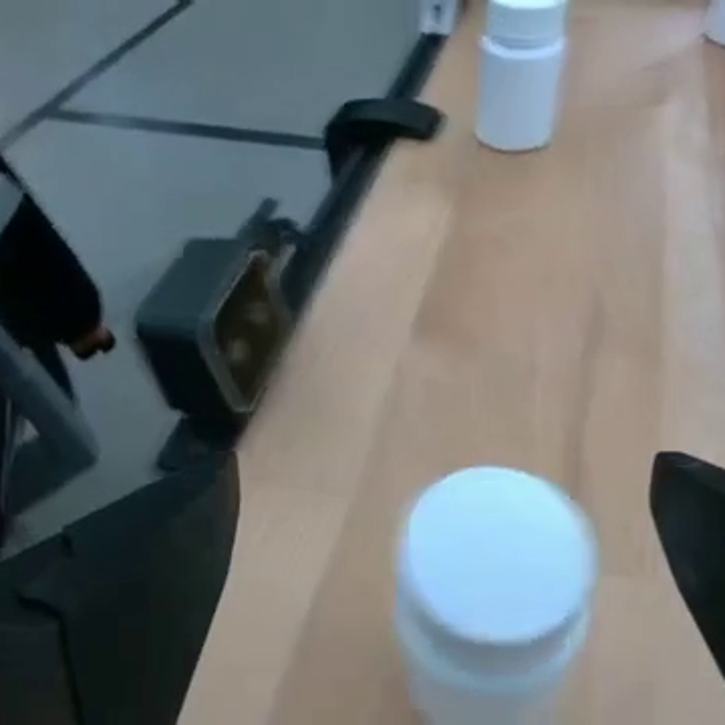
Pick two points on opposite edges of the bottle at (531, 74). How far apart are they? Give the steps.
Actual size ≈ 3.7 cm
Edges: (482, 73), (559, 76)
Size in the image = √((559 − 482)² + (76 − 73)²) = 77 px
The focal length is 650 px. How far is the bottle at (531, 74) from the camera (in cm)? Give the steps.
Depth = focal length × actual size ÷ size in the image = 650 × 3.7 ÷ 77 = 31.2 cm
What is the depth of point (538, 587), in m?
0.116
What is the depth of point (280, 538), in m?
0.200
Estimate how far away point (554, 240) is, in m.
0.286
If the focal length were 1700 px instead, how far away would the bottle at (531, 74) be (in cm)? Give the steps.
Depth = focal length × actual size ÷ size in the image = 1700 × 3.7 ÷ 77 = 81.7 cm
